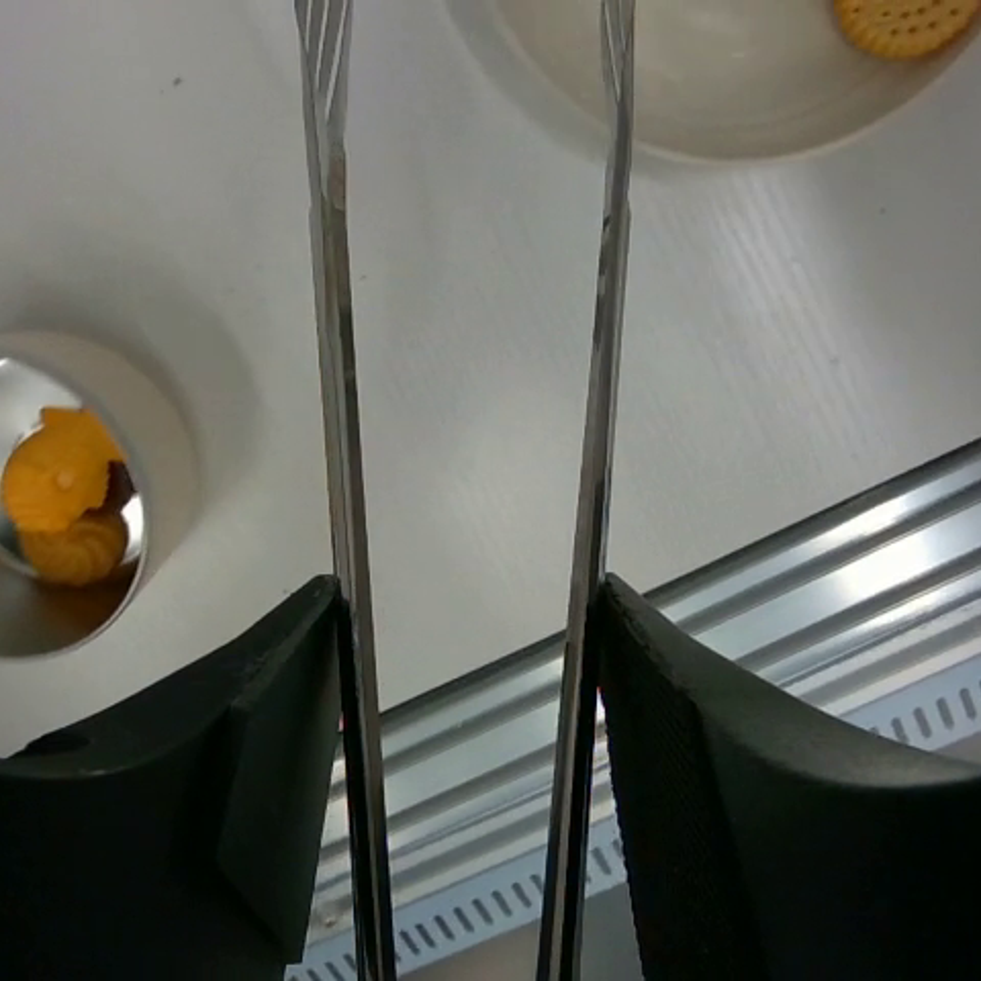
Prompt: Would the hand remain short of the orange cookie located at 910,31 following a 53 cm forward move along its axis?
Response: No

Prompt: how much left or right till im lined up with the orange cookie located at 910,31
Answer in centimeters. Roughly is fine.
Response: right 15

